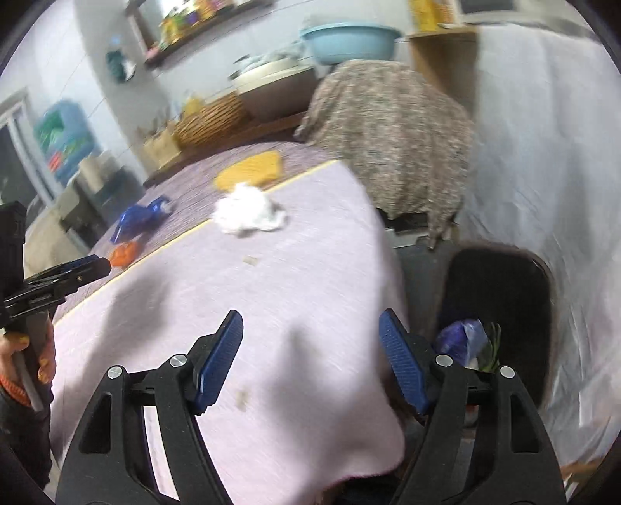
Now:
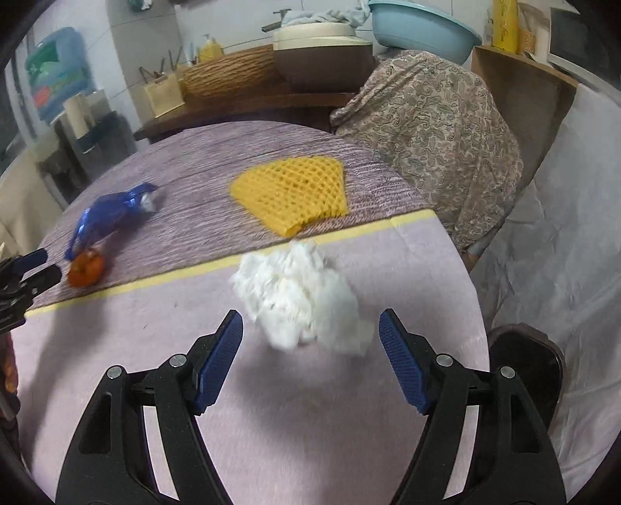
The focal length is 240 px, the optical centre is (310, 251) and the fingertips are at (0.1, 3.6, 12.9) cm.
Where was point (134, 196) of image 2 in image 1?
[156, 204]
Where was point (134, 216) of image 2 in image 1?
[157, 218]
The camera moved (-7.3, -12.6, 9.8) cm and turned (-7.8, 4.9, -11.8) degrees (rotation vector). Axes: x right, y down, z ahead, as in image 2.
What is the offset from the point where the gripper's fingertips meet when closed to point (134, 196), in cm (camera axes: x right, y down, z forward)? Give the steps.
Match in image 1: (156, 204)
Lens distortion: too large to triangulate
Depth ≈ 22.2 cm
Right of the camera ≈ -20.9 cm
Down from the camera ≈ -6.5 cm
From the fingertips = (right, down, depth) − fingertips = (-20.9, -6.5, 22.2) − (0.1, 3.6, 12.9) = (-21.0, -10.1, 9.3) cm
Between the fingers? no
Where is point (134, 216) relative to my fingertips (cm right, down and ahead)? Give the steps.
Match in image 1: (157, 218)
Lens distortion: too large to triangulate
Depth ≈ 22.8 cm
Right of the camera ≈ -21.2 cm
Down from the camera ≈ -4.2 cm
From the fingertips = (right, down, depth) − fingertips = (-21.2, -4.2, 22.8) − (0.1, 3.6, 12.9) = (-21.3, -7.8, 9.9) cm
Between the fingers? no
